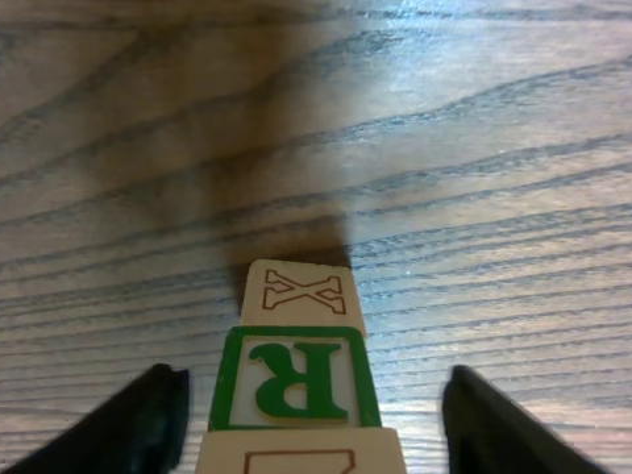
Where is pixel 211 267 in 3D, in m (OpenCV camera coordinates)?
(-0.030, 0.009, 0.123)

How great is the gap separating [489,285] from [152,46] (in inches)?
4.38

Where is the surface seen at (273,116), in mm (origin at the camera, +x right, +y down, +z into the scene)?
(-10, -29, 104)

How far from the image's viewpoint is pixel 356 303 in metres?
0.108

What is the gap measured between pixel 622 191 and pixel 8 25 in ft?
0.513

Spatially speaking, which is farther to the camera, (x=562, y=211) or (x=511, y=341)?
(x=511, y=341)

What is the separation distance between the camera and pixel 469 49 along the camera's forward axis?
0.323 ft

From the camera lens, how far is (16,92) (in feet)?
0.322

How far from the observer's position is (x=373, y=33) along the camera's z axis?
3.78 inches

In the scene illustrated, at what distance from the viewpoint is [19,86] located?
97 millimetres

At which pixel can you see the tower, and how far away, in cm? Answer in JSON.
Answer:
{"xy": [298, 375], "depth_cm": 8.3}

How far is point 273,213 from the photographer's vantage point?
0.116 metres

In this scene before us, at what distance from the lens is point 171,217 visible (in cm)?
11.5

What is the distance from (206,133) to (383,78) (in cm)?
4.5

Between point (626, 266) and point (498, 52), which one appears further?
point (626, 266)

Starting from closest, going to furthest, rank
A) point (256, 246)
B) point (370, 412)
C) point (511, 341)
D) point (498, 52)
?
1. point (370, 412)
2. point (498, 52)
3. point (256, 246)
4. point (511, 341)

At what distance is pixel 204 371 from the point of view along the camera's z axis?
0.464ft

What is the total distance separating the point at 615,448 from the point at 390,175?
0.149 meters
